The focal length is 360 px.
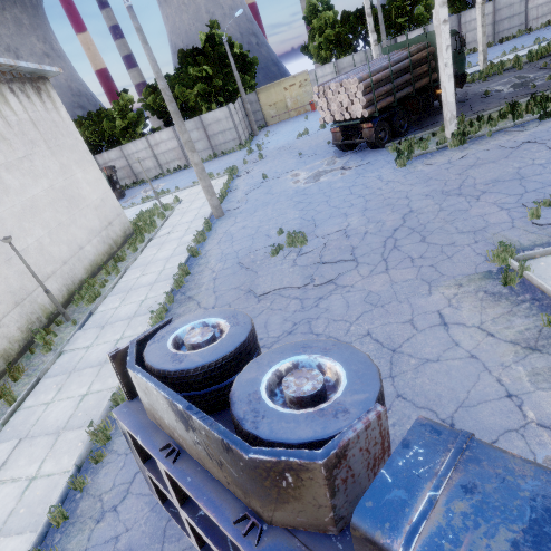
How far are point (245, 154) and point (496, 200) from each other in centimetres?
2216

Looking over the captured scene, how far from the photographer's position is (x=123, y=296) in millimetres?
12755

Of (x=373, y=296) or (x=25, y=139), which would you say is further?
(x=25, y=139)

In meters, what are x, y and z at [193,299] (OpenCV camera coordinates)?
(-2.48, 0.72, 10.78)

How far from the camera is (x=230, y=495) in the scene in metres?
2.88

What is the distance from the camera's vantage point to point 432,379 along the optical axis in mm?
5765

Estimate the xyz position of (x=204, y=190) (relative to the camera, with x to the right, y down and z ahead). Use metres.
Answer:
(-3.24, -3.90, 16.25)

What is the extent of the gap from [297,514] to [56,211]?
15.5m

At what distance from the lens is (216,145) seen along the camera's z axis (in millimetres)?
33219

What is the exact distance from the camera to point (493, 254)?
24.9ft

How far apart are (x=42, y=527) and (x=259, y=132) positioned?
38115 mm

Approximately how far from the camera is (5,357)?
35.3ft

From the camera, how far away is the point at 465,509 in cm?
161

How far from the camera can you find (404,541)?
153 centimetres

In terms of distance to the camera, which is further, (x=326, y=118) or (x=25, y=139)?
(x=326, y=118)

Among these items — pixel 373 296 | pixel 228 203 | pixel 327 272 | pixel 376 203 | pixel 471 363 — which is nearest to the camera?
pixel 471 363

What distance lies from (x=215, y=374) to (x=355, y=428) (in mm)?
1653

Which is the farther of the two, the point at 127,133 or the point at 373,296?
the point at 127,133

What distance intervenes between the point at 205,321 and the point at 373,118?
16405mm

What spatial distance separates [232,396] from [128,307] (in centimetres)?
991

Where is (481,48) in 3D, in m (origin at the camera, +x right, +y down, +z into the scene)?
(14.22, -15.70, 24.76)

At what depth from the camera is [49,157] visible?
48.4 feet

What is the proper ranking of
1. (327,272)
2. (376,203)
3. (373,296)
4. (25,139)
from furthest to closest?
(25,139)
(376,203)
(327,272)
(373,296)
